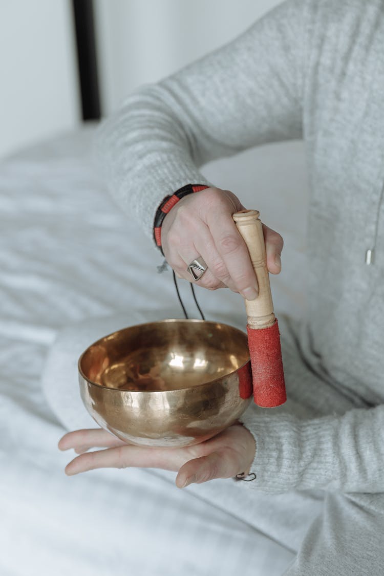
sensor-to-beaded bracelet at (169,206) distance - 87.1 centimeters
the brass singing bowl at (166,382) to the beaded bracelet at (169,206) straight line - 17.6 centimeters
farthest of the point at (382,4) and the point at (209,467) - the point at (382,4)
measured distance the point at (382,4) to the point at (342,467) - 44.3 centimeters
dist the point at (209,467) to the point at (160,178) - 27.4 centimeters
